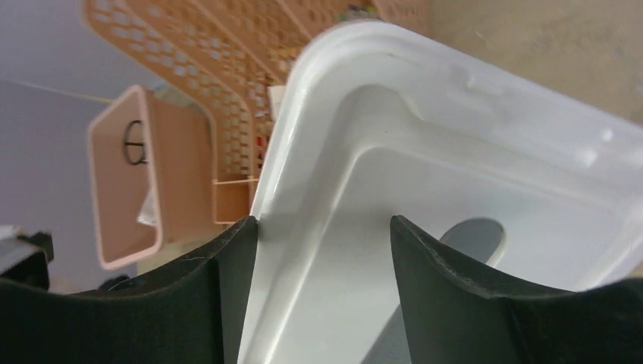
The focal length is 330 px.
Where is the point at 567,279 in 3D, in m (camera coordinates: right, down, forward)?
(0.137, 0.053, 0.186)

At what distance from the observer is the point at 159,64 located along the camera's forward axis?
1.474 feet

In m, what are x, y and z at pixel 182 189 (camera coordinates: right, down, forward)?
(-0.247, 0.004, 0.558)

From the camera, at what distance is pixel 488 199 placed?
15.5cm

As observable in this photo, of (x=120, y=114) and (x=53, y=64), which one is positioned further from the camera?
(x=53, y=64)

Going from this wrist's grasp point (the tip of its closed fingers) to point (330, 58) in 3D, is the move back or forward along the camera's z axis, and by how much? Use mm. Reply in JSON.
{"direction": "back", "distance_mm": 34}

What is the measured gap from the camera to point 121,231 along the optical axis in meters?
0.639

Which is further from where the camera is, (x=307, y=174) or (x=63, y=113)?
(x=63, y=113)

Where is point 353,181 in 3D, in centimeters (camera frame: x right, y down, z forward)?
(1.1, -0.3, 14.1)

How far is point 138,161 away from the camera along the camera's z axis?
696 millimetres

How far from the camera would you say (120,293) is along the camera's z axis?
63 millimetres

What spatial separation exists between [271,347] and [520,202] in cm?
15.0

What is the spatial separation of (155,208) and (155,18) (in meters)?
0.269

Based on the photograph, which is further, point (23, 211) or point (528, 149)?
point (23, 211)

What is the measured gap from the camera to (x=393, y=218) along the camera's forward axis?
0.471ft

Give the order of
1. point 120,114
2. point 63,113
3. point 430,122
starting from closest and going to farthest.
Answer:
point 430,122 < point 120,114 < point 63,113

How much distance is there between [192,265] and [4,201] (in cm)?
85.9

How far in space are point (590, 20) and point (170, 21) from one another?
1.517 feet

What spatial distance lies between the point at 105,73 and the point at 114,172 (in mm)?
231

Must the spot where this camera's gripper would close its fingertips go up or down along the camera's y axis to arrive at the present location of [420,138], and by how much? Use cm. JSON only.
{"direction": "up", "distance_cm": 3.5}

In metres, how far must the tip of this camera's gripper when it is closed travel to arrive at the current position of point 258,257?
0.034

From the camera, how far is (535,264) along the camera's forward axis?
0.583 feet

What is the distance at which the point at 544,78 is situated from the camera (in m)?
0.362

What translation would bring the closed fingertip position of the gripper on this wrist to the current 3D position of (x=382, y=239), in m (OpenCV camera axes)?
(0.028, 0.010, 0.008)

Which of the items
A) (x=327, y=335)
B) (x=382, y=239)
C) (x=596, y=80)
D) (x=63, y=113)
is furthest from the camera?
(x=63, y=113)

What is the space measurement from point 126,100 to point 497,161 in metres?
0.617

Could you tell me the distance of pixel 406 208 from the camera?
0.151 m
